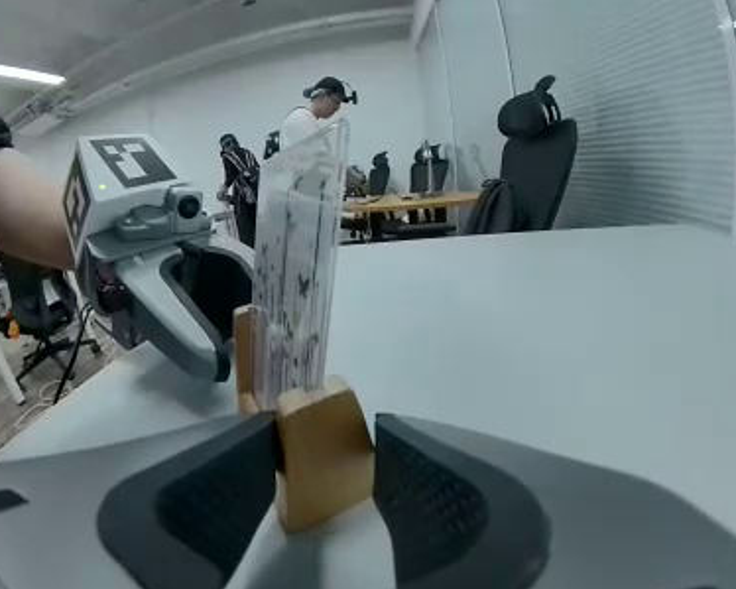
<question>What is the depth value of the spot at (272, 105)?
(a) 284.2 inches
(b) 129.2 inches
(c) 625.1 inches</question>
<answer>(b) 129.2 inches</answer>
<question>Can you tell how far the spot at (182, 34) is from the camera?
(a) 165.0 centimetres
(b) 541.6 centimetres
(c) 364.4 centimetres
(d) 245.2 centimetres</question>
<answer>(d) 245.2 centimetres</answer>
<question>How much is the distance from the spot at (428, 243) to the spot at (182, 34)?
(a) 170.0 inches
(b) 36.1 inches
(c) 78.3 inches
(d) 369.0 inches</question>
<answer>(a) 170.0 inches</answer>
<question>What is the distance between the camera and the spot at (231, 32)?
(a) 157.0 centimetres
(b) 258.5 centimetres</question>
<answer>(b) 258.5 centimetres</answer>
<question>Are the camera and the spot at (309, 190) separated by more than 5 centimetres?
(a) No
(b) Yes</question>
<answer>(b) Yes</answer>
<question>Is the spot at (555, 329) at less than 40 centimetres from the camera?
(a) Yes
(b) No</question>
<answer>(a) Yes</answer>
